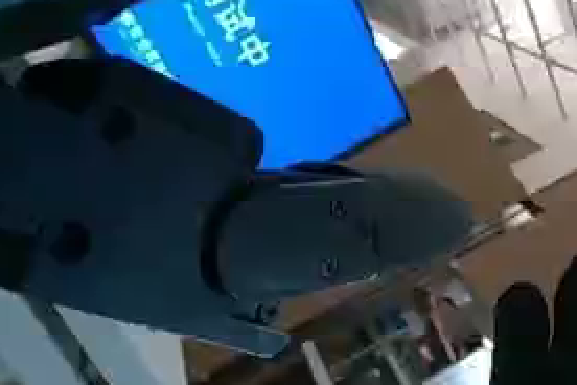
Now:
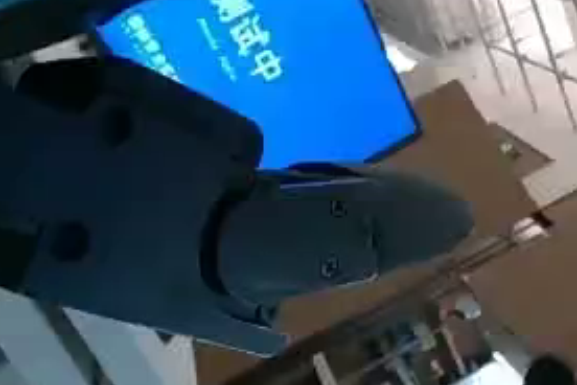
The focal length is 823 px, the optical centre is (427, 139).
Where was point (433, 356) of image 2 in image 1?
[423, 343]
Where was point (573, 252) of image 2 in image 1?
[562, 238]
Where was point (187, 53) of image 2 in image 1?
[172, 38]
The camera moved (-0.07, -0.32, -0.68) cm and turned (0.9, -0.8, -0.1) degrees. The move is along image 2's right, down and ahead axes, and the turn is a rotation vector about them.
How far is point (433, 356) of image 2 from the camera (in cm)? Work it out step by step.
In image 1: (423, 343)
Lens distortion: small
Without the rotation = (423, 343) rotated by (-0.9, 0.8, 0.1) degrees = (434, 357)
Parallax in x = 434 - 433 = 1 px, too small to triangulate
Estimated depth: about 363.7 cm
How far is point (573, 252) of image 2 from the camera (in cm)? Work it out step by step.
In image 1: (562, 238)
Lens distortion: small
Without the rotation = (562, 238) rotated by (-0.9, 0.8, 0.1) degrees = (574, 252)
Parallax in x = 574 - 573 = 1 px, too small to triangulate
Estimated depth: about 367.3 cm
